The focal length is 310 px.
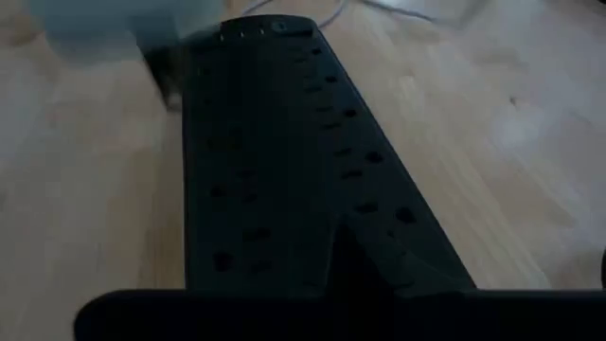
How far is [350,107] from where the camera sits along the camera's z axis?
0.516 ft

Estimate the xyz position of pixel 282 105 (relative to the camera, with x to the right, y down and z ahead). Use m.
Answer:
(-0.012, -0.035, 0.160)

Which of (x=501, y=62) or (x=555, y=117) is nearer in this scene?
(x=555, y=117)

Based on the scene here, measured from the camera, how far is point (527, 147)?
15.5cm

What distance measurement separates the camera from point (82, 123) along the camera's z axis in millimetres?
171

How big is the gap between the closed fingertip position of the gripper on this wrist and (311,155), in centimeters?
4.0

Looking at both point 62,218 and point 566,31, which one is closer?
point 62,218

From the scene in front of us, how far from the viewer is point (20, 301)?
0.381 ft

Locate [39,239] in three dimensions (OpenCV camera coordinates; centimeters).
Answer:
(-11.6, 2.9, 13.1)

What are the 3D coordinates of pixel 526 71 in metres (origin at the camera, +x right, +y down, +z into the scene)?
(0.139, -0.063, 0.190)

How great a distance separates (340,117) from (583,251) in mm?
113

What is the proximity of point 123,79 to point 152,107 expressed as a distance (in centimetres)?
3.7

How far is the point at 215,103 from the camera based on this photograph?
0.164 m

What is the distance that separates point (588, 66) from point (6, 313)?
0.323 meters

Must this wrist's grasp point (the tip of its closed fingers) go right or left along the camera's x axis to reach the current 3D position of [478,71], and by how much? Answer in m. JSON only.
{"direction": "right", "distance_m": 0.098}

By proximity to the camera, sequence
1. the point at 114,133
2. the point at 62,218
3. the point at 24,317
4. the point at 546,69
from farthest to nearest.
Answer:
the point at 546,69 → the point at 114,133 → the point at 62,218 → the point at 24,317

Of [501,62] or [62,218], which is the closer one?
[62,218]

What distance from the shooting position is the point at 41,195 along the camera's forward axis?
0.144 metres

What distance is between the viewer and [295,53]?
189 millimetres

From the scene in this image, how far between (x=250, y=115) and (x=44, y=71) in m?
0.153

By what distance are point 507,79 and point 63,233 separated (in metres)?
0.251

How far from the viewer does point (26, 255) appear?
127mm

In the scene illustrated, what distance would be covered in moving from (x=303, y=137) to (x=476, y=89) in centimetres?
11.4

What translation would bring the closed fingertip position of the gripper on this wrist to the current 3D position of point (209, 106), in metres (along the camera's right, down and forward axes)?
(-0.062, -0.053, 0.054)

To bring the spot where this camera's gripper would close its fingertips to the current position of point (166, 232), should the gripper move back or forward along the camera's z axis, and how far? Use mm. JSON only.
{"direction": "forward", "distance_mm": 23}

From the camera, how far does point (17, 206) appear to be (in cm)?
14.1

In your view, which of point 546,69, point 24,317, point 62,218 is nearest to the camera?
point 24,317
